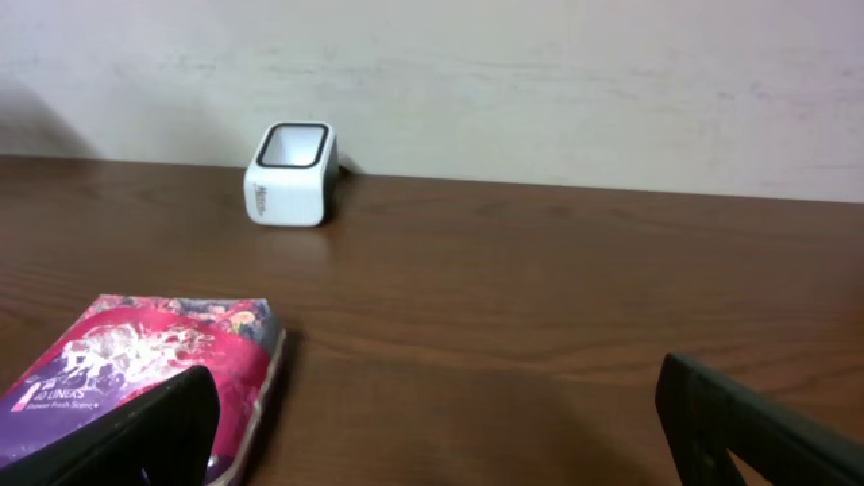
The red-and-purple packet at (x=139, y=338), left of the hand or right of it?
left
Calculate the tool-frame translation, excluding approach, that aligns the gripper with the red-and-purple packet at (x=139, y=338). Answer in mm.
left by 170 and down by 87
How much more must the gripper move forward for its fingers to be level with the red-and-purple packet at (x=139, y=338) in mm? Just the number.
135
